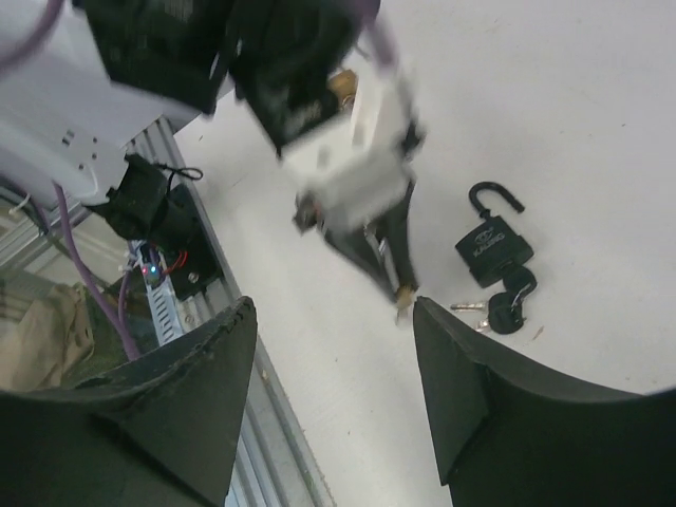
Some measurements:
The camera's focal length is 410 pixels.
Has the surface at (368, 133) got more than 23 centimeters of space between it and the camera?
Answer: No
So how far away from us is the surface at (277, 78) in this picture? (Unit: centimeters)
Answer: 25.4 centimeters
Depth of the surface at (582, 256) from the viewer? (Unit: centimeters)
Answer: 37.0 centimeters
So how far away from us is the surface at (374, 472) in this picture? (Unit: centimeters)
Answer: 35.8 centimeters
